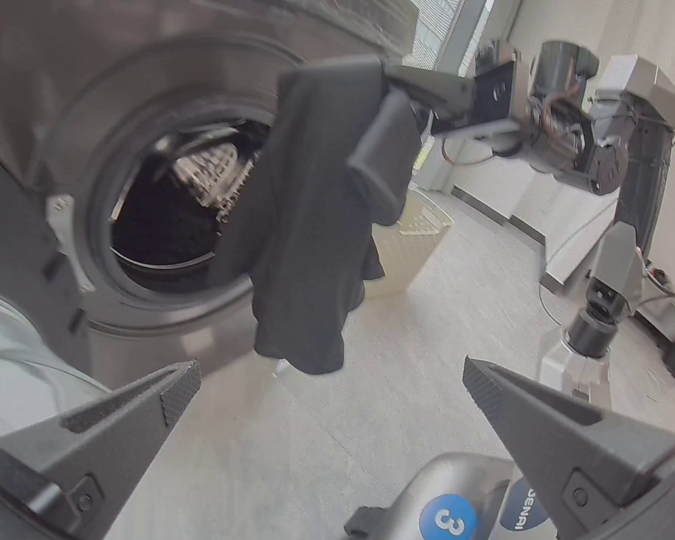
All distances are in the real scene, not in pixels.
Prompt: Judging from the image, how far is the spot at x=86, y=122 from the spot at x=319, y=16? No need to be exact.
Response: ~26 centimeters.

Prompt: Judging from the image, how far is the spot at x=295, y=375 from the spot at x=238, y=157? No need to be exact.
Response: ~58 centimeters.

Prompt: Judging from the image, how far is the spot at x=133, y=127 from the spot at x=493, y=267? No need to be exact.
Response: ~185 centimeters.

